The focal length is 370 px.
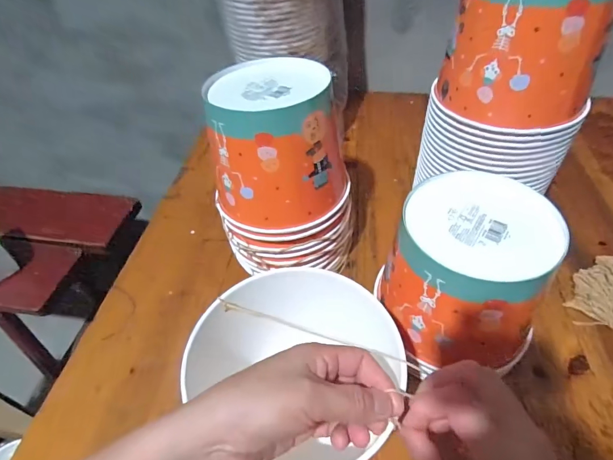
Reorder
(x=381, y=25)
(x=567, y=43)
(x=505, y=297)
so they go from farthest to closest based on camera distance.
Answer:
1. (x=381, y=25)
2. (x=567, y=43)
3. (x=505, y=297)

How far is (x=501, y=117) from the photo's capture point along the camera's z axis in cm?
37.4

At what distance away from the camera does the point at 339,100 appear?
681 millimetres

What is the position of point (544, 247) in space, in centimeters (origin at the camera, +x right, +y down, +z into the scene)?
(19.3, 1.4, 30.2)

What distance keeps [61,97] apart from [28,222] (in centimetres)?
35.4

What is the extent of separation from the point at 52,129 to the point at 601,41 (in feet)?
4.115

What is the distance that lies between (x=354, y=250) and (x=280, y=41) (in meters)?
0.336

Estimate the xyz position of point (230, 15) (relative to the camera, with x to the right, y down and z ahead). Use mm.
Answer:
(-115, -323, 560)

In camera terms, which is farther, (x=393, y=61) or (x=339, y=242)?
(x=393, y=61)

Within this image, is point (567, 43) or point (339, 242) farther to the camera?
point (339, 242)

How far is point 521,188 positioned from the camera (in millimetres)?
349

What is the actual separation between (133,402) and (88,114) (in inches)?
37.20

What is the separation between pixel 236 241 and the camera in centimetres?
46.1

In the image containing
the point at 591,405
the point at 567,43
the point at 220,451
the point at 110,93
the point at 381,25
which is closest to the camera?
the point at 220,451

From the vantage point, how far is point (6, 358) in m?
1.626

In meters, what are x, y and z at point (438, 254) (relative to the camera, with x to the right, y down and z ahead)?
(0.107, 0.020, 0.302)

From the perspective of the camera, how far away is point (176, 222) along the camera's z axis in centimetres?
57.1

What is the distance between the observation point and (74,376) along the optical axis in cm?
40.0

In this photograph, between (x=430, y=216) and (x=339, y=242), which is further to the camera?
(x=339, y=242)

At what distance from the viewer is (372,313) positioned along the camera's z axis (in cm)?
30.4

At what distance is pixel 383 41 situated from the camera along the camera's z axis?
0.746 meters

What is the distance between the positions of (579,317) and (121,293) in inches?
21.79

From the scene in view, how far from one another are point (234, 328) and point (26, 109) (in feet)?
3.484
